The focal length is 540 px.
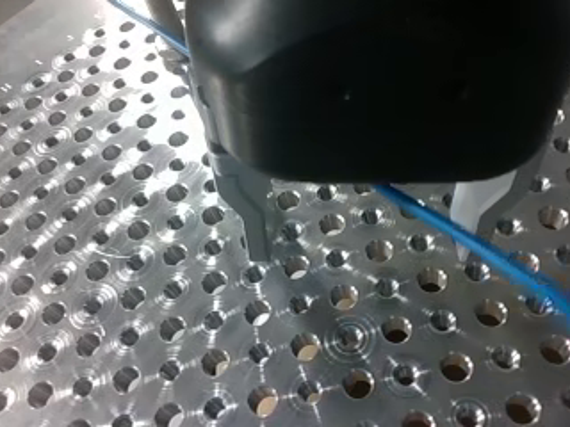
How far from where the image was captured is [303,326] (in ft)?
0.551

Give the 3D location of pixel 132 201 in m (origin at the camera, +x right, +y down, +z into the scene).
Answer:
(-0.058, -0.004, 0.213)

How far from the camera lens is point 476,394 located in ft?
0.475

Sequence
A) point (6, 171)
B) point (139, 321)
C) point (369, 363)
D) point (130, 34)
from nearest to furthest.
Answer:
point (369, 363)
point (139, 321)
point (6, 171)
point (130, 34)

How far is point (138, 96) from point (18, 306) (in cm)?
10.3

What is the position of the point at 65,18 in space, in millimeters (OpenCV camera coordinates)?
(-115, -102, 297)

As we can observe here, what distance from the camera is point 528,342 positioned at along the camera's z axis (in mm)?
149

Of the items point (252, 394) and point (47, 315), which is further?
point (47, 315)

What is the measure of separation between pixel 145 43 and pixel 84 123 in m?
0.053

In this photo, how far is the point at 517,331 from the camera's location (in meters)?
0.152

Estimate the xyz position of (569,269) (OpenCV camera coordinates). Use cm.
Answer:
(8.6, 1.7, 15.8)

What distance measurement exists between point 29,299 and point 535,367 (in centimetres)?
16.8

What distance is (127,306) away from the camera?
0.189 m

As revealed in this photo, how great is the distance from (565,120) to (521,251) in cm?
5.9

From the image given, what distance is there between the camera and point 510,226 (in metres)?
0.173

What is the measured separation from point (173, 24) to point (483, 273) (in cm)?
17.0

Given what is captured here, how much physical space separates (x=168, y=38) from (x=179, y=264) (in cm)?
11.3

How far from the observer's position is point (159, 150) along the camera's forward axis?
22.6cm

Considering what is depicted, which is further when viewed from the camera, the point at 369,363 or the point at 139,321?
the point at 139,321

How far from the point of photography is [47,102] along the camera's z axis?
26.0 cm

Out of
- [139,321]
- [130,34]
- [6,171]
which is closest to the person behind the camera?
[139,321]

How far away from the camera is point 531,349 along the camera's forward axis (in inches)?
5.82
